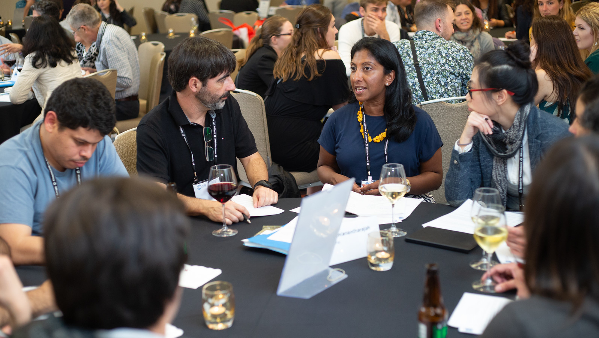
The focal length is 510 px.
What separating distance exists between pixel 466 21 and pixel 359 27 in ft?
3.43

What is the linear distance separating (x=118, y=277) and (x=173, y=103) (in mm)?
1683

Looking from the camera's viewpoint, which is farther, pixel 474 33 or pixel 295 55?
pixel 474 33

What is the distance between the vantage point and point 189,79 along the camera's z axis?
7.39ft

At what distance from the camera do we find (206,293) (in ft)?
3.68

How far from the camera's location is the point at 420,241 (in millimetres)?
1521

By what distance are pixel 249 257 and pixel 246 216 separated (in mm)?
312

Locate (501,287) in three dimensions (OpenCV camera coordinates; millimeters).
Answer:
(477, 280, 1206)

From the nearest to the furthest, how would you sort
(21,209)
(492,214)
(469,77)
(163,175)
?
(492,214) → (21,209) → (163,175) → (469,77)

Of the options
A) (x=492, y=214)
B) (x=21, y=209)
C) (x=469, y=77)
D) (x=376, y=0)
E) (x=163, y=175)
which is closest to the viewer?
(x=492, y=214)

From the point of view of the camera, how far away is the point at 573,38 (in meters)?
3.31

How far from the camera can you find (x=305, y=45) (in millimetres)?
3627

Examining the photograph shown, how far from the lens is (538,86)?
6.82ft

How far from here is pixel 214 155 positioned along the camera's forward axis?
2379mm

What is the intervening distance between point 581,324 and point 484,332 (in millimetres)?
143

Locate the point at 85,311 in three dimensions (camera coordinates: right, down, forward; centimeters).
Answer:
(-29, 19, 68)

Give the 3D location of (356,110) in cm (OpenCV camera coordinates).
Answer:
(29, -29, 257)

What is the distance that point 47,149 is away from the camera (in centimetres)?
167

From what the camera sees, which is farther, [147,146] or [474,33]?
[474,33]

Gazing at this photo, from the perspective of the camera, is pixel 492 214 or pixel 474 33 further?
pixel 474 33

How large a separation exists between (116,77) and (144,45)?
38.9 inches

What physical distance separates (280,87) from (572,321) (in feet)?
9.93

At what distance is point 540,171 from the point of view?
2.56 ft
